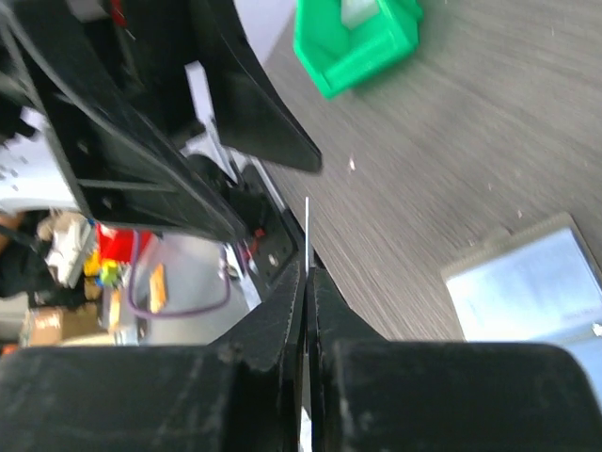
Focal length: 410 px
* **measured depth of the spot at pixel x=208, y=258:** 0.67 m
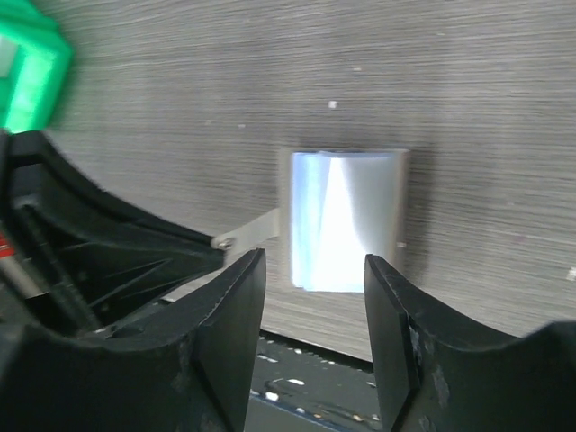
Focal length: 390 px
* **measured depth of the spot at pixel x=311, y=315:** 0.32 m
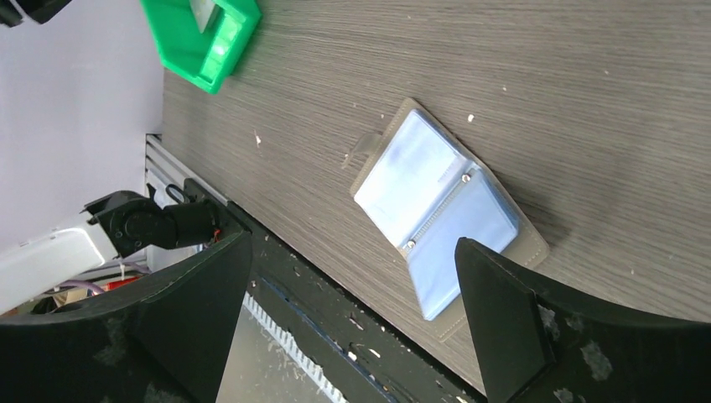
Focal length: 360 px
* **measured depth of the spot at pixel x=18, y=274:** 0.37 m
